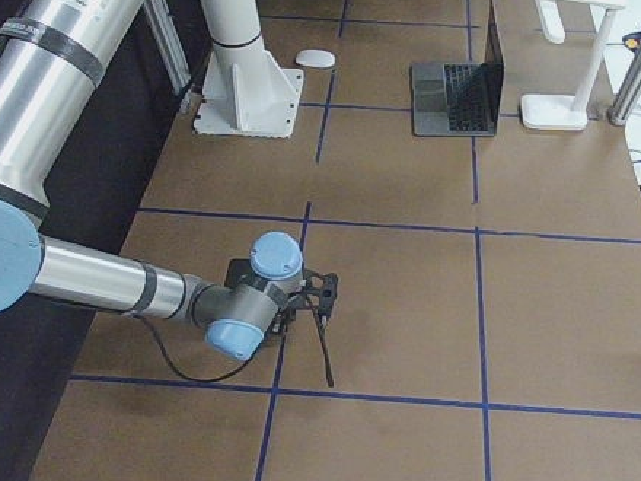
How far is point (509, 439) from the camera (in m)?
0.970
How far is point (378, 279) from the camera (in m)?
1.164
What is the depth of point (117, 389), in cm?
102.4
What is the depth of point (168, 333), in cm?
109.3
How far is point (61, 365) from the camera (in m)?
1.173
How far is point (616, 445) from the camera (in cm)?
96.7
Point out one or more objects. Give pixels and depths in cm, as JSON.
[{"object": "white computer mouse", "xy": [306, 57], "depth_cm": 157.9}, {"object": "white desk lamp", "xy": [570, 111], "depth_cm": 144.0}]
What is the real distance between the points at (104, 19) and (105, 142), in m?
0.826
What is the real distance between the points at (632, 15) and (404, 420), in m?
1.698
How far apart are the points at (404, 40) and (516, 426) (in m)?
1.180
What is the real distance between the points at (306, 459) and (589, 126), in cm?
109.1
